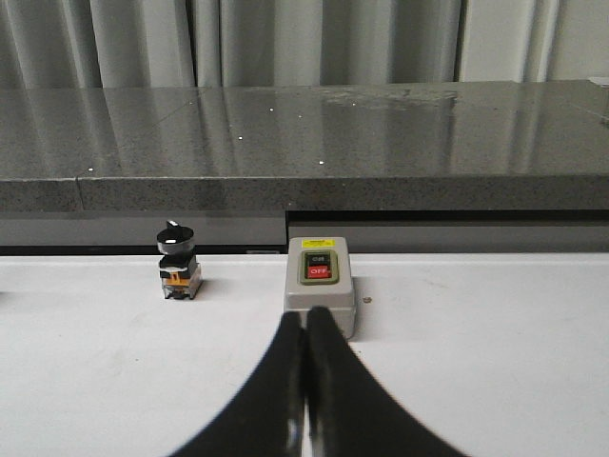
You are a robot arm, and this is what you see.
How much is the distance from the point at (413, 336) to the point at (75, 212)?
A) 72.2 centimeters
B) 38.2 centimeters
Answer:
B
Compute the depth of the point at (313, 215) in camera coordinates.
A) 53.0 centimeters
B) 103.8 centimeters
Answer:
A
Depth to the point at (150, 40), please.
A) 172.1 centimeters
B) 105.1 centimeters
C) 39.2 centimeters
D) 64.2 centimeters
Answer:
B
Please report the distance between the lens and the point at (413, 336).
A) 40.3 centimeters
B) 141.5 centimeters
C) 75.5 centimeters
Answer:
A
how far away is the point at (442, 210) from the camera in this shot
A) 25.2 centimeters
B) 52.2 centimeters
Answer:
B
